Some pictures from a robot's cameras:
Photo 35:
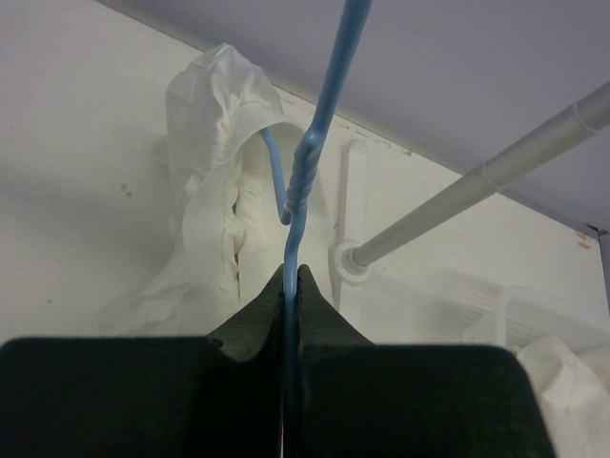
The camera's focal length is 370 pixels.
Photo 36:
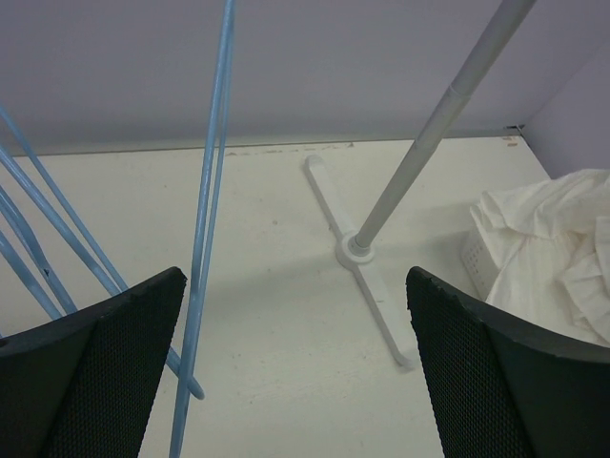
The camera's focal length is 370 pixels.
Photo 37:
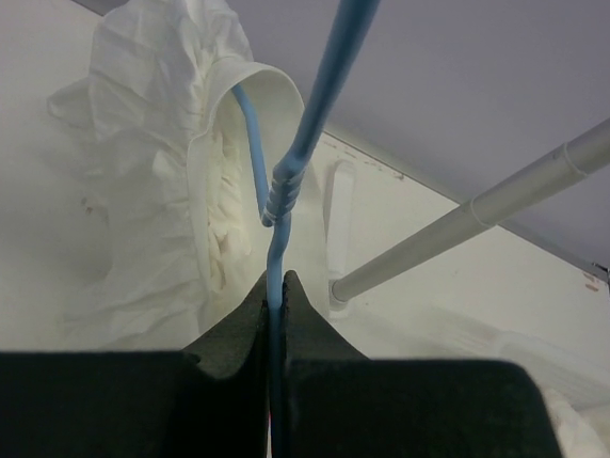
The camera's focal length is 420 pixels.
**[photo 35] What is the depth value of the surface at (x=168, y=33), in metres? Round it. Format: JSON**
{"value_m": 0.52}

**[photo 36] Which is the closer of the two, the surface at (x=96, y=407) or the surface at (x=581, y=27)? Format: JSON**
{"value": "surface at (x=96, y=407)"}

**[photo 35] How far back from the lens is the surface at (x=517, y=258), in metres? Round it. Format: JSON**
{"value_m": 0.61}

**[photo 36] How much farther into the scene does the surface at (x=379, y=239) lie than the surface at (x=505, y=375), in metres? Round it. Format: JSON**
{"value_m": 0.54}

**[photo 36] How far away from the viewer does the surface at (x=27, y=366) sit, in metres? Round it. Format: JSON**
{"value_m": 0.07}

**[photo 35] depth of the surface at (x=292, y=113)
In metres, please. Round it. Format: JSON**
{"value_m": 0.54}

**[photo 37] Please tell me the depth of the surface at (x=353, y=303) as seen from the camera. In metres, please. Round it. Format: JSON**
{"value_m": 0.50}

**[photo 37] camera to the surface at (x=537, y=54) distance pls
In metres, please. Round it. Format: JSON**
{"value_m": 0.46}

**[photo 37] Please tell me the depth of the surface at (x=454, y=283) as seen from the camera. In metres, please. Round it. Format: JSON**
{"value_m": 0.58}

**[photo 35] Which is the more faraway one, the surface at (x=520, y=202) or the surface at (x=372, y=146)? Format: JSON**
{"value": "surface at (x=520, y=202)"}

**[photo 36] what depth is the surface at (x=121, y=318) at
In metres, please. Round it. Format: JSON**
{"value_m": 0.10}

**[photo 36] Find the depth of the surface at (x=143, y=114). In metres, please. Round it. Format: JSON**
{"value_m": 0.58}

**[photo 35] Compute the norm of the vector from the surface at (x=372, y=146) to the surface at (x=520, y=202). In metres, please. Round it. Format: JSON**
{"value_m": 0.31}

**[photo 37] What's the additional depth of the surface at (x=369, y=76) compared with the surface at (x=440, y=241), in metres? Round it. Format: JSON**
{"value_m": 0.23}

